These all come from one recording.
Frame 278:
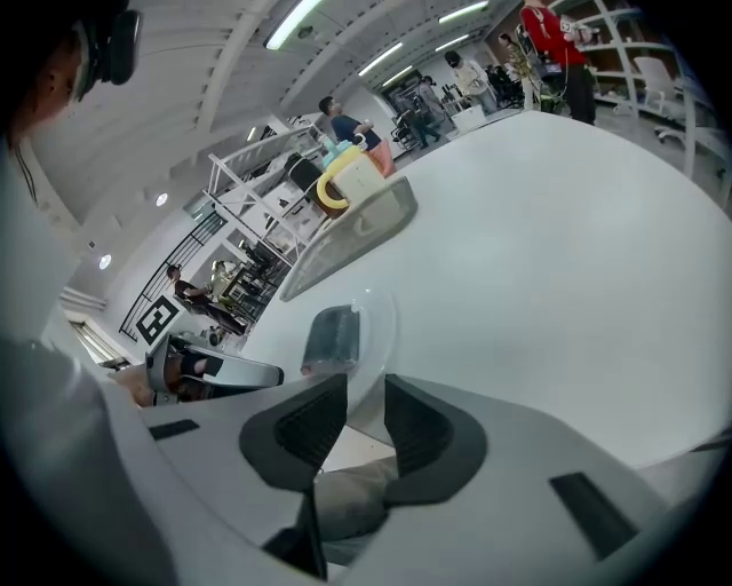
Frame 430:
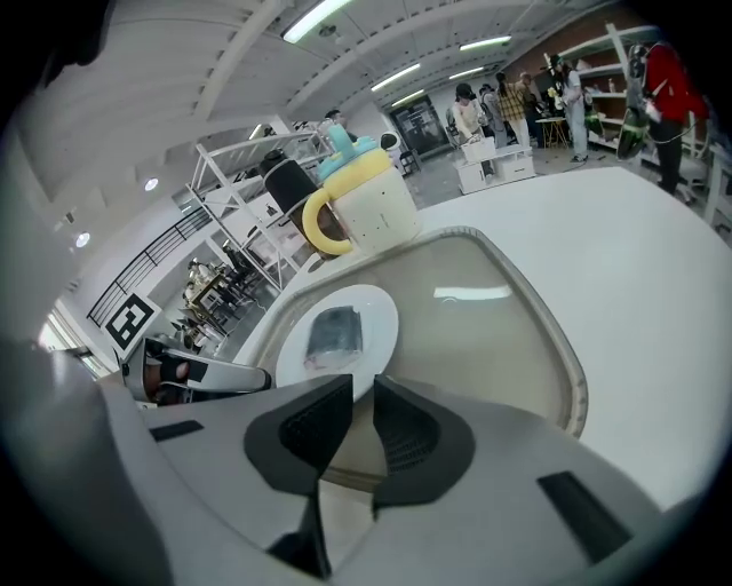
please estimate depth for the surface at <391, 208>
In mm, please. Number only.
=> 229
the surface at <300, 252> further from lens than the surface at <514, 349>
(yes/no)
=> Yes.
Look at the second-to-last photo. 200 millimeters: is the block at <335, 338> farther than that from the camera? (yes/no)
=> No.
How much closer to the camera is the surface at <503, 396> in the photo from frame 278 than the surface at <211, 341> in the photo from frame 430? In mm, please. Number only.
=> 2256
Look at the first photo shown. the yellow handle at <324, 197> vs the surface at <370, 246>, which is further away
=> yellow handle at <324, 197>
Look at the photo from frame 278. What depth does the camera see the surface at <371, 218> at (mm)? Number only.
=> 332
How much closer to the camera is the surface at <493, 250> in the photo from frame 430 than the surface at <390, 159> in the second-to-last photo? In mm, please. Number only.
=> 1402
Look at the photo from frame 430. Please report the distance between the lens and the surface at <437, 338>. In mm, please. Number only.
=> 129
